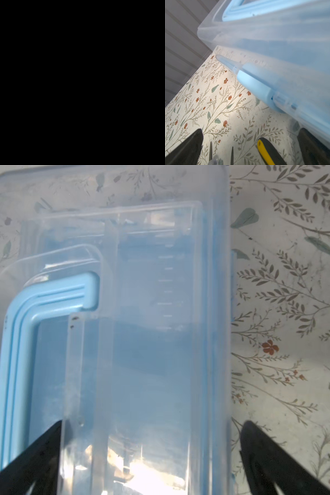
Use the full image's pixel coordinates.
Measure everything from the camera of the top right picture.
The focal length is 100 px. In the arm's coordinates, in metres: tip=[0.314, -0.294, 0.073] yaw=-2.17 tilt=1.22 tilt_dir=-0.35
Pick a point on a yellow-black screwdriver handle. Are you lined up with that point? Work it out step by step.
Yellow-black screwdriver handle: at (266, 152)
Going straight down, the gripper lands at: (274, 142)
Error right in the image: about -0.006 m
Error up in the image: about -0.011 m
Image right, in the arm's axes = (cos(yaw), sin(yaw)) = (cos(-2.17), sin(-2.17)) = (-0.564, -0.826)
Image up, in the arm's axes = (-sin(yaw), cos(yaw)) = (0.826, -0.564)
Move = error right * image right + error up * image up = -0.006 * (-0.564, -0.826) + (-0.011) * (0.826, -0.564) = (-0.006, 0.011) m
New position = tip + move = (0.314, -0.294) + (-0.006, 0.011) = (0.308, -0.283) m
Distance to move = sqrt((-0.006)^2 + 0.011^2) = 0.013 m
Lined up (within 0.02 m)? 0.013 < 0.02, so yes
